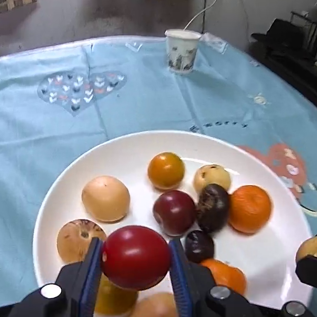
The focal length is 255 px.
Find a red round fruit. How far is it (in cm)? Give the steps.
Location: (136, 256)
Edge pixels: (111, 233), (159, 282)
Apparent span = sqrt((159 - 111)^2 + (282 - 233)^2) = 69 px
Real span ≈ 3.1 cm
Distance from the camera = focal length * real span / apparent span = 255 * 3.1 / 69 = 11.5 cm
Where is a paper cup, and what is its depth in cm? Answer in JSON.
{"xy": [180, 51], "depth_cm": 44.7}
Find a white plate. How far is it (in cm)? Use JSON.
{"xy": [67, 180], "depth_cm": 24.0}
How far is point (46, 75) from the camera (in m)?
0.455
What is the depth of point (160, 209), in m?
0.218
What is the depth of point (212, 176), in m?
0.239
